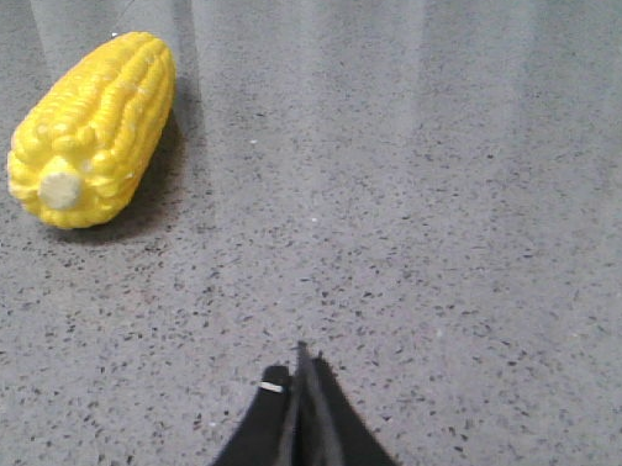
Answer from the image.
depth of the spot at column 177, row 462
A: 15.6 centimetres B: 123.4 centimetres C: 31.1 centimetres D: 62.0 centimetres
A
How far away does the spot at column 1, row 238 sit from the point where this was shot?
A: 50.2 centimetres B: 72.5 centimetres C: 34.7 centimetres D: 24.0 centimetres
D
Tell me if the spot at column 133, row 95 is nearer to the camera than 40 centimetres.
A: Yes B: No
A
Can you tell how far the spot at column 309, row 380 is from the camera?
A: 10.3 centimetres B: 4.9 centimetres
A
